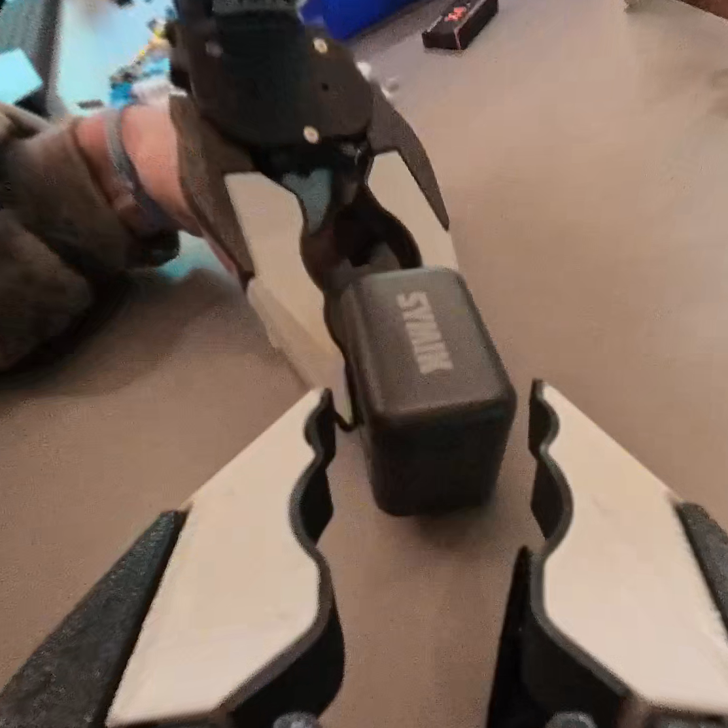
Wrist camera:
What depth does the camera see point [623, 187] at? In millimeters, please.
275 mm.
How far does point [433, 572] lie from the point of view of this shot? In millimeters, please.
185 mm.
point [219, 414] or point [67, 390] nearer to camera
Point [219, 414].
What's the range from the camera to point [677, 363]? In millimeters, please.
199 mm.
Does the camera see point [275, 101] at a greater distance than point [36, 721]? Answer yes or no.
Yes.
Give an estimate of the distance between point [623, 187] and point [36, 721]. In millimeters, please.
305 mm.
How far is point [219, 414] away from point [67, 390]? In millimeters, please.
125 mm.
